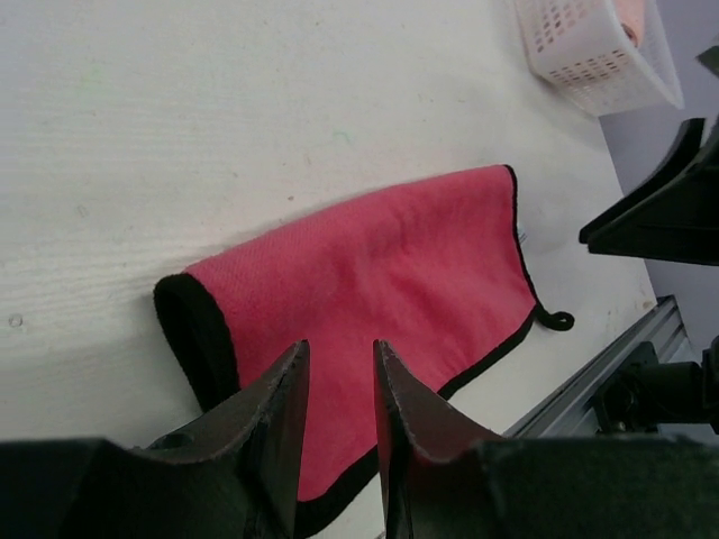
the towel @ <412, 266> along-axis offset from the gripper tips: 10.6 cm.
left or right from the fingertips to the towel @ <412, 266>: Right.
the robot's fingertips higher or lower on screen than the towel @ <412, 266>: Lower.
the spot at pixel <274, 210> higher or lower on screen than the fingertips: Higher.
